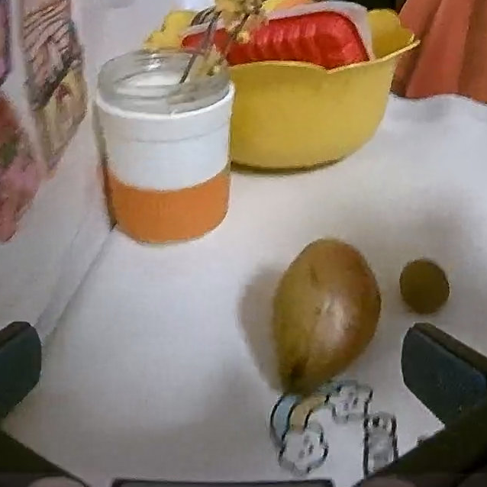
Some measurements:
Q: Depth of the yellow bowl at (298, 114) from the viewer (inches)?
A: Around 15.2 in.
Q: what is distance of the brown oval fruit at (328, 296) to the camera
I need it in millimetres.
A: Estimated at 245 mm.
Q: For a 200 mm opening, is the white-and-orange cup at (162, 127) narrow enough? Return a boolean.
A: true
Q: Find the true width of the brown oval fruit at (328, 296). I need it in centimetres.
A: Probably around 5.0 cm.
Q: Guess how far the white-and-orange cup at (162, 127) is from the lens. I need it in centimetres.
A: Roughly 31.5 cm from the viewpoint.
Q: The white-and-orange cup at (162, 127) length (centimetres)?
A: Approximately 12.3 cm.
